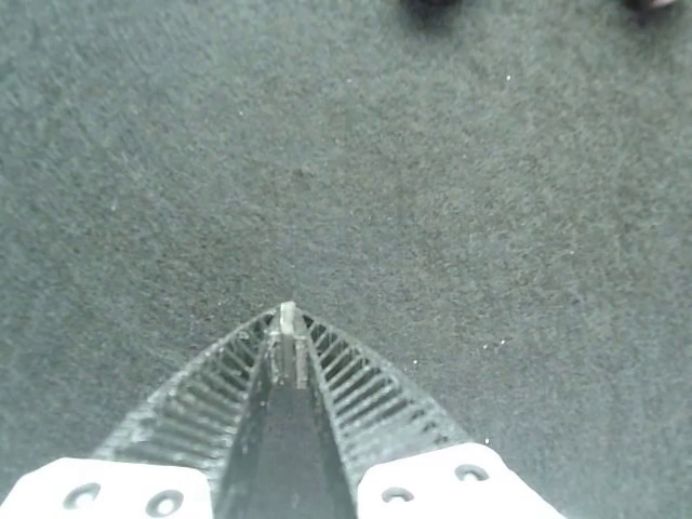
- Give me the range from the camera to the spot at pixel [70, 66]. In centimetres, please. Number only.
= 14.7
- Need the closer of the spot at pixel [195, 401] and the spot at pixel [14, 197] to the camera.
= spot at pixel [195, 401]
- How far is the spot at pixel [49, 60] from where the picture was taken, in centimetres? Number only.
= 14.7
- Tell me the distance between the camera and the spot at pixel [20, 101]. In centimetres, please. Number only.
= 14.7
- Q: distance between the spot at pixel [45, 54] and the spot at pixel [70, 66], in centimetres? Number only.
= 0.9
